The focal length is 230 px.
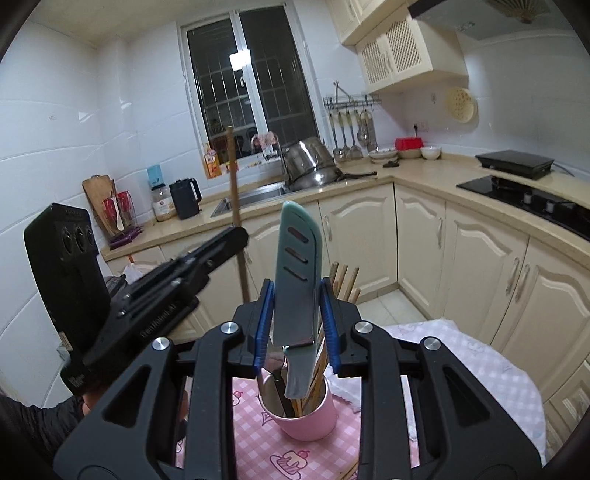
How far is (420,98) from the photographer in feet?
4.261

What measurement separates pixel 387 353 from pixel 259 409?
33.6 cm

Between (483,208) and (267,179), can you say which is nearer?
(483,208)

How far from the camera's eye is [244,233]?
6.67 inches

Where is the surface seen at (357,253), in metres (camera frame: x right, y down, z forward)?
(0.342, 0.145, 1.248)

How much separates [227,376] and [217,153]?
1.711m

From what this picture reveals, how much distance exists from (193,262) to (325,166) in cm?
121.5

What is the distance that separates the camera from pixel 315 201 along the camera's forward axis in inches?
43.54

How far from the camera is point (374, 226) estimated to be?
3.957 ft

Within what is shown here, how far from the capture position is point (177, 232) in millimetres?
1032

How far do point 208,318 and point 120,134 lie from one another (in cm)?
136.4

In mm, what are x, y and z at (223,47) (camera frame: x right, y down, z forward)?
(-564, -1379, 1276)

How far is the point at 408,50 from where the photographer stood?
0.849 meters

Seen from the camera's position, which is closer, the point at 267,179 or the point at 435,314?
the point at 435,314

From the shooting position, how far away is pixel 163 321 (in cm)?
9.2

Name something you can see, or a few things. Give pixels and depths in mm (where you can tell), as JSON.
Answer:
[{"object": "pink cup", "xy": [305, 417], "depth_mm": 171}, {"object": "pink patterned cloth", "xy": [257, 435]}, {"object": "teal knife sheath", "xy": [298, 273], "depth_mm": 111}, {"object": "kitchen counter", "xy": [423, 173], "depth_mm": 1035}]

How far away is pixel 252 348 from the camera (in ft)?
0.236

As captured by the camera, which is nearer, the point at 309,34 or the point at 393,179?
the point at 393,179
